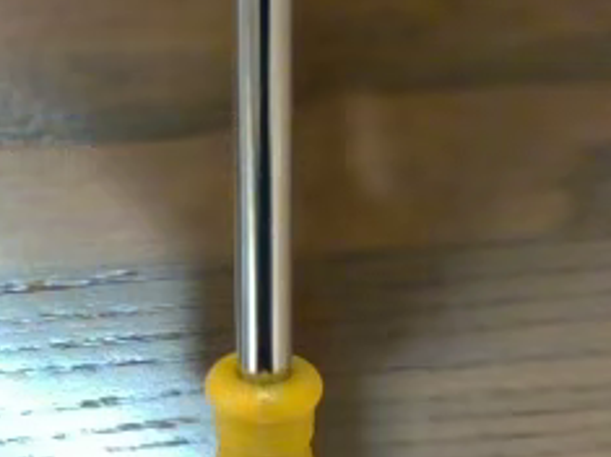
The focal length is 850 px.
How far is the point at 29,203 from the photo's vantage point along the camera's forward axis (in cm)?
10.1

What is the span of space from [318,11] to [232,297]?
0.037 metres

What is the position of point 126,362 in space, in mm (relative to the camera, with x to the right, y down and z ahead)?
(-24, 18, 109)

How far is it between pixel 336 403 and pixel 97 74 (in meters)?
0.053

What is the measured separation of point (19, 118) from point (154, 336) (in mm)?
32

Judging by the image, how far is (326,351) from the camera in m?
0.112

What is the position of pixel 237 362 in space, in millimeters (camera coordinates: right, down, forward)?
(-7, 14, 84)

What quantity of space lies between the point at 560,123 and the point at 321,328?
0.039 metres

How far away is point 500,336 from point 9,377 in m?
0.066

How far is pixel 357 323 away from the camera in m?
0.110

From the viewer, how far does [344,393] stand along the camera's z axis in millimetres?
114

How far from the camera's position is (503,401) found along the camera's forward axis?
0.117m

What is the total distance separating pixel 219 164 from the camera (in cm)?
10.2

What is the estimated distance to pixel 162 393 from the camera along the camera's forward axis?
0.112m

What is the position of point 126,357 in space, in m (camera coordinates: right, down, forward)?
(-0.024, 0.017, 0.109)

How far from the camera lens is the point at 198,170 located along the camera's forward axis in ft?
0.334

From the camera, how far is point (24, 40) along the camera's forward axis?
0.311 feet

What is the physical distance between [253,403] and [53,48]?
4.7 centimetres
